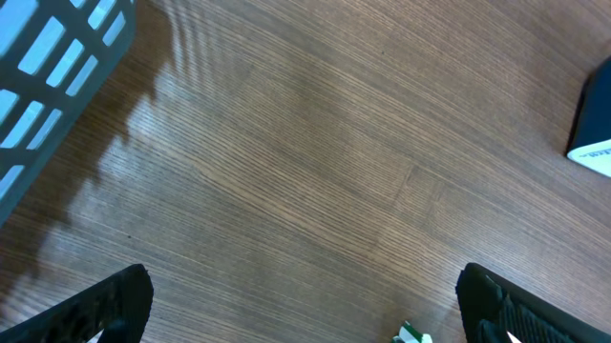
Estimate the camera's range to the spot at pixel [555, 99]. Answer in cm. Tell me briefly.
Answer: 32.0 centimeters from the camera.
the depth at the spot at pixel [248, 131]? Answer in cm. Tell me briefly.
Answer: Somewhere near 24.9 centimeters.
What's the length of the vector from the spot at pixel [260, 250] to the spot at pixel [101, 275]? Answer in cm. Tell me briefly.
Answer: It comes to 11.4 centimeters.
From this vantage point, how far off is the spot at pixel [575, 242]? Answer in cm. Tell me briefly.
Answer: The depth is 31.7 centimeters.
how much farther is the spot at pixel [558, 127] compared to the spot at pixel [241, 105]
Answer in cm. Tell me briefly.
Answer: About 7.1 centimeters further away.
Estimate the real-world distance between the spot at pixel [248, 131] and the spot at pixel [575, 242]. Answer in cm. Tell me briefly.
Answer: Estimated: 34.7 centimeters.
